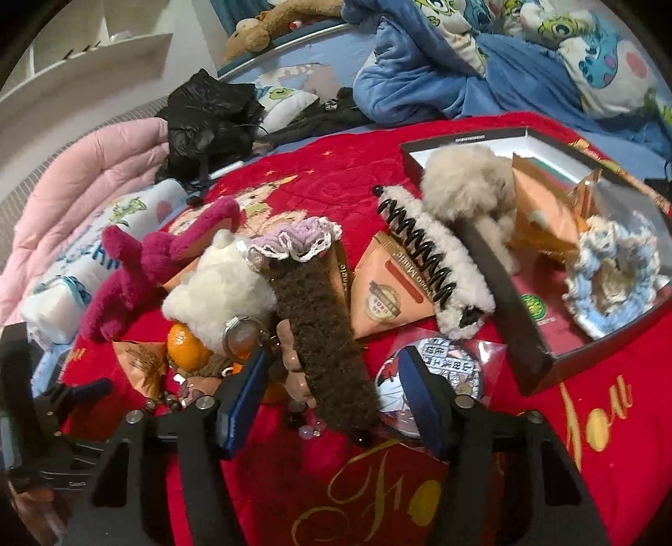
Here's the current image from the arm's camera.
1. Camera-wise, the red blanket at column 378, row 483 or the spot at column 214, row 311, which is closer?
red blanket at column 378, row 483
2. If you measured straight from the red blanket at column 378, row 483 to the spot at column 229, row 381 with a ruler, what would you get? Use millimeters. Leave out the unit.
77
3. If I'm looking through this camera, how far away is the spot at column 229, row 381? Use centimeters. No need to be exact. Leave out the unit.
8
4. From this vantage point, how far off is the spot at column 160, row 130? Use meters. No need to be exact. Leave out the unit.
0.77
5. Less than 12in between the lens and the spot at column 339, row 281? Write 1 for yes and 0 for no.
1
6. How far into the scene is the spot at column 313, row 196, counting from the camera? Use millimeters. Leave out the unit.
339
